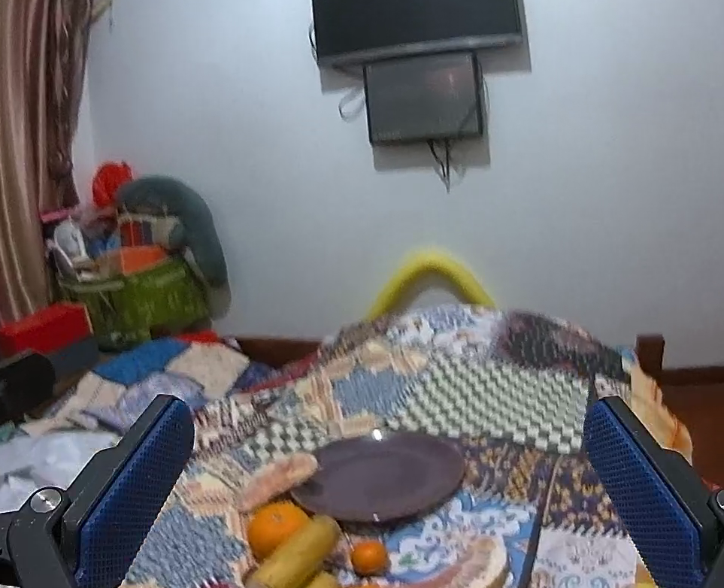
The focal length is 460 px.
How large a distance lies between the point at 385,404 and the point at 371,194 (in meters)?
1.12

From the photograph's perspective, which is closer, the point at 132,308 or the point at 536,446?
the point at 536,446

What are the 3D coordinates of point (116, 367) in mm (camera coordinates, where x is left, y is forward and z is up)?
(660, 1117, -201)

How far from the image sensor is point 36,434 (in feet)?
2.71

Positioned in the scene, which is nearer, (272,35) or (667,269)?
(667,269)

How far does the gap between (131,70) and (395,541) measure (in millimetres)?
2249

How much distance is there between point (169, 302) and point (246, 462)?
140.4 cm

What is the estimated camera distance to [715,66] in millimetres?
1112

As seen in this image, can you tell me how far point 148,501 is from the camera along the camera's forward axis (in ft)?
0.29

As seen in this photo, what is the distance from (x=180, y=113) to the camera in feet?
5.96

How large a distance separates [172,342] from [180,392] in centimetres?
25.0

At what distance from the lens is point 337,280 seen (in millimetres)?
1813

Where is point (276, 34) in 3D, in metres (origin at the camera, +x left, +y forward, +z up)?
(0.345, 1.586, 1.000)

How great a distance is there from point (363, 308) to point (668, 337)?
47.20 inches

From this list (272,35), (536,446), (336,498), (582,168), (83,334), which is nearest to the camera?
(336,498)

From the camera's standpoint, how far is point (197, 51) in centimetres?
171.0

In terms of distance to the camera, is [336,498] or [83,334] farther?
[83,334]

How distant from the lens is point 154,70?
180.1 cm

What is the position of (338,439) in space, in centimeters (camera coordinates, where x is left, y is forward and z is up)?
(3.2, 60.4, -19.5)

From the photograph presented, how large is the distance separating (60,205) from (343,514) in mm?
2154

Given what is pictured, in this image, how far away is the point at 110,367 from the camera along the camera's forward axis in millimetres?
1107

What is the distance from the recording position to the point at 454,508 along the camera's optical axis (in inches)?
16.67

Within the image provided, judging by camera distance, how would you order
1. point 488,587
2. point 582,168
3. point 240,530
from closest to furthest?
point 488,587
point 240,530
point 582,168
